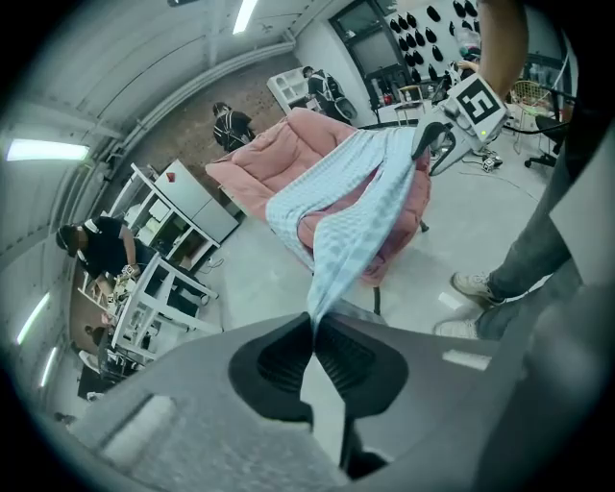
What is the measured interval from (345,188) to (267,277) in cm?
108.8

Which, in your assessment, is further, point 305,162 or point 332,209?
point 305,162

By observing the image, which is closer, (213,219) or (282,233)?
(282,233)

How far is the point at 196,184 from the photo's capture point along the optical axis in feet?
6.165

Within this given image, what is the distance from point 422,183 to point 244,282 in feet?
5.109

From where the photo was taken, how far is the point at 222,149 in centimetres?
232.5

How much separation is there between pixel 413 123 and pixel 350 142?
2.656m

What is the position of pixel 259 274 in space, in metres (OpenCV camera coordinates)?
(-0.480, 0.324, 1.330)

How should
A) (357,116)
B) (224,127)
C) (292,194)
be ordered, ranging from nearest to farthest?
(292,194)
(224,127)
(357,116)

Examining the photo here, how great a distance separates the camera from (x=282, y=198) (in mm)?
439

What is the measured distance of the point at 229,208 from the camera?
274.9 centimetres

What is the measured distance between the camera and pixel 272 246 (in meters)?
1.538

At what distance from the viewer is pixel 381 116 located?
2258 millimetres

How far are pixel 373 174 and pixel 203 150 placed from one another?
10.460 feet

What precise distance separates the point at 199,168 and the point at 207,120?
3.135ft

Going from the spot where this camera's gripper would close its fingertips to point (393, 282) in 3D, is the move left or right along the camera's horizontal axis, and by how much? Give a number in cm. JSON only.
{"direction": "right", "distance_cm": 43.8}

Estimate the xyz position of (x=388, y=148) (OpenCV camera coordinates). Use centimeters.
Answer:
(28.6, -33.7, 44.4)

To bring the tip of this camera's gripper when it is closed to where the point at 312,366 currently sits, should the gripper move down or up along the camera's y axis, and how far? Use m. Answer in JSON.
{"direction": "down", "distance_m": 0.598}

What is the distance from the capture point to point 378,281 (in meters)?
0.483

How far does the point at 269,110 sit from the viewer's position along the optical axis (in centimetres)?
244.0

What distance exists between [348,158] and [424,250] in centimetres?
66.1

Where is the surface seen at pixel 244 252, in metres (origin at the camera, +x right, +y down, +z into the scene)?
(-0.839, 0.151, 1.766)

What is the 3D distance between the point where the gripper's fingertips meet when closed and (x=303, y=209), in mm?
285

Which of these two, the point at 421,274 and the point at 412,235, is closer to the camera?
the point at 412,235

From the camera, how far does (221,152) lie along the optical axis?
233.6cm

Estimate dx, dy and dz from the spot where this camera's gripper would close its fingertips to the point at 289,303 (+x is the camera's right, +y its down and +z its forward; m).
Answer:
(-0.151, 0.383, 0.851)

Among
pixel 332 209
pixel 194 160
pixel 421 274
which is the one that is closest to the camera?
pixel 332 209
